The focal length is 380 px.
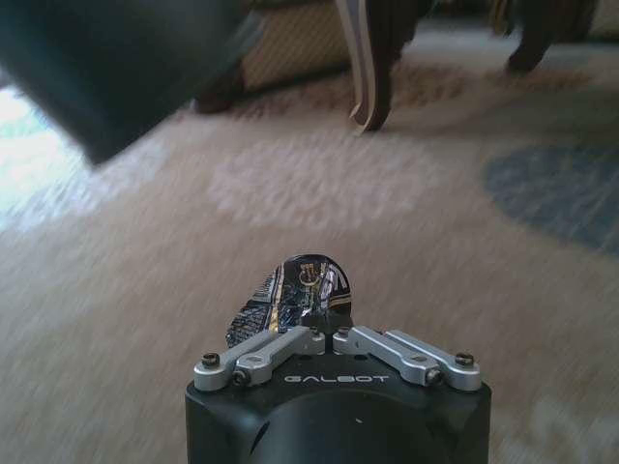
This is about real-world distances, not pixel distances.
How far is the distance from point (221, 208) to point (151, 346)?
0.30m

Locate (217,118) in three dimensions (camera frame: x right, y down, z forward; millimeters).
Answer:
(-260, -345, 1123)

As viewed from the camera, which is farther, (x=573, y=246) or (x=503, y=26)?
(x=503, y=26)

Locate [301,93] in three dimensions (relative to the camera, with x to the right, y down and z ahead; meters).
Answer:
(-0.011, -0.475, 1.270)

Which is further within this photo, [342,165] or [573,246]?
[342,165]

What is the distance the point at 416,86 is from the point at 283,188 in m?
0.73

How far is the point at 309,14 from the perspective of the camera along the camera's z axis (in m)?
1.22

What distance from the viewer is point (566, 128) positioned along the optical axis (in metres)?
0.80

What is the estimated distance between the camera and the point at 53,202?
29.55 inches

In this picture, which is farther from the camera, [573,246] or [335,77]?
[335,77]

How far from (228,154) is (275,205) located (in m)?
0.29

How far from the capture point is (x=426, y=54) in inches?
62.94

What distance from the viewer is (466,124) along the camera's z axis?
880 millimetres

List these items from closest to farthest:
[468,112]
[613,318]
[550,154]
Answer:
[613,318]
[550,154]
[468,112]

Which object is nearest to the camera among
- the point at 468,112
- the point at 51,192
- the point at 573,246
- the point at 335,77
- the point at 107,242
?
the point at 573,246

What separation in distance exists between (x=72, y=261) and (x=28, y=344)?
0.16m

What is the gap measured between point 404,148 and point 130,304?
23.71 inches

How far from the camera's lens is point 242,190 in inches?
27.89

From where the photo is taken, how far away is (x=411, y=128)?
89.3 centimetres

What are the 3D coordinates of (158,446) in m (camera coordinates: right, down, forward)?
(-0.125, 0.181, 0.321)

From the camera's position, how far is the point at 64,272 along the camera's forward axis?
0.55 metres

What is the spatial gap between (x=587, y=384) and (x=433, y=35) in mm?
2083

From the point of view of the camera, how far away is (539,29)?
3.678ft
